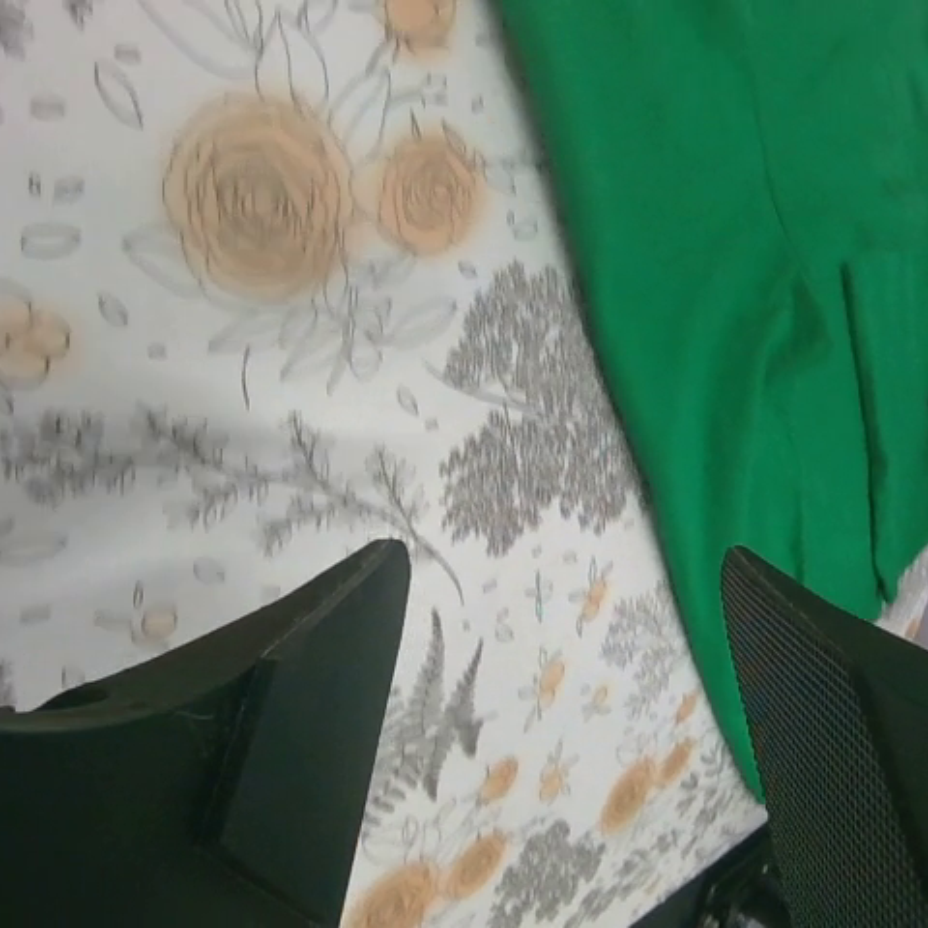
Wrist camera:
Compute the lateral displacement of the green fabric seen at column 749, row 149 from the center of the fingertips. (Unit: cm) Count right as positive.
+6.3
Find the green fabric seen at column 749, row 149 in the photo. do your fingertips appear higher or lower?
lower
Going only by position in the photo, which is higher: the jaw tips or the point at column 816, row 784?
the jaw tips
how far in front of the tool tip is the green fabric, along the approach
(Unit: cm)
16.5
